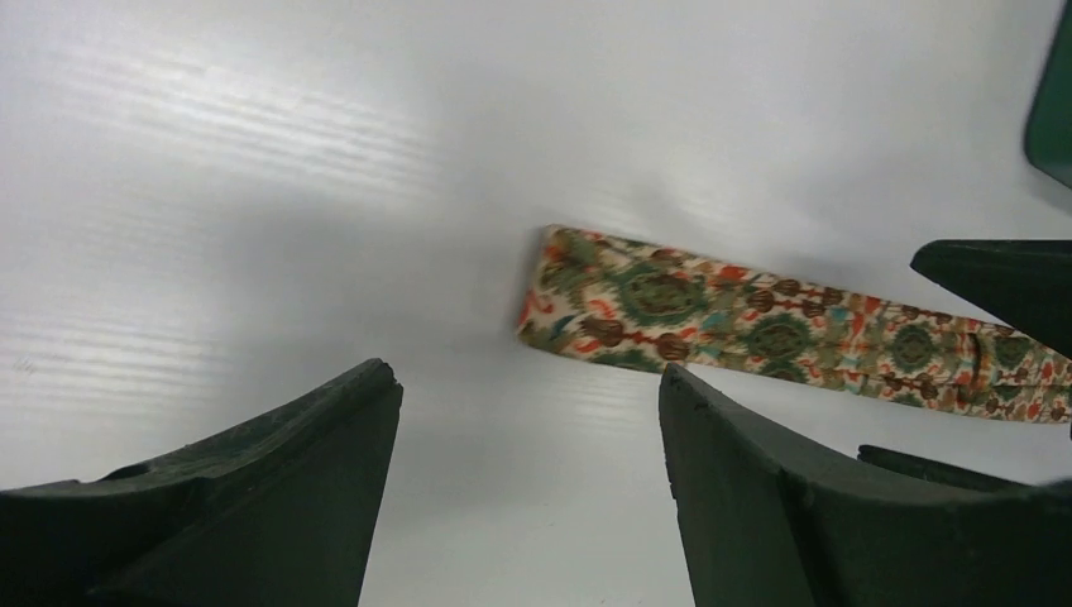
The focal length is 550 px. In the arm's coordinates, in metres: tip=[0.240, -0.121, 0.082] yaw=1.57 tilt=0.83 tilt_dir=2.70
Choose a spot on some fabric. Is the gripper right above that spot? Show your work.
Fabric: pixel (637, 306)
Spot straight below the gripper: (455, 325)
Offset right in the picture ≈ 0.059 m
Offset up in the picture ≈ 0.009 m
Picture right, in the arm's axes = (cos(yaw), sin(yaw)) = (cos(1.57), sin(1.57)) = (0.001, 1.000)
Picture up, in the arm's axes = (-sin(yaw), cos(yaw)) = (-1.000, 0.001)
Move = offset right × picture right + offset up × picture up = 0.059 × (0.001, 1.000) + 0.009 × (-1.000, 0.001) = (-0.009, 0.059) m
Goal = tip + move = (0.240, -0.121) + (-0.009, 0.059) = (0.231, -0.062) m
Distance to move = √((-0.009)² + 0.059²) = 0.060 m
Lined up (within 0.02 m)? 0.060 ≥ 0.02, so no
